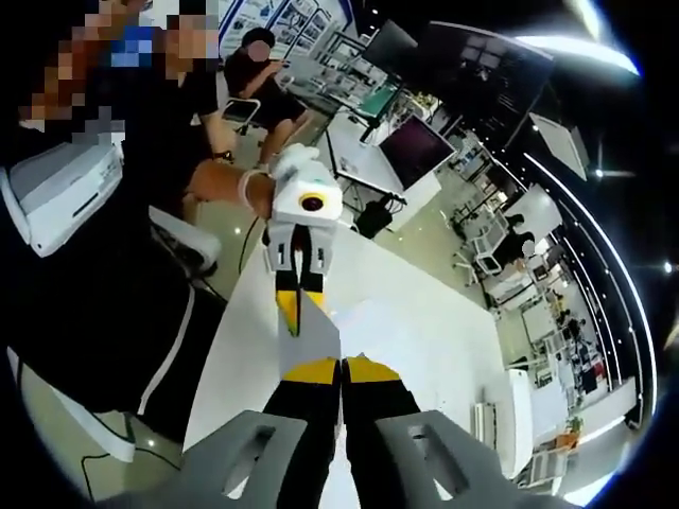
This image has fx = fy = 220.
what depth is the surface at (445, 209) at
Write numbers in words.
four hundred forty-two centimetres

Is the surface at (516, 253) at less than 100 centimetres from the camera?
nope

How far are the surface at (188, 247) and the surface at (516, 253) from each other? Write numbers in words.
three hundred twenty-seven centimetres

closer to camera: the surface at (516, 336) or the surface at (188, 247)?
the surface at (188, 247)

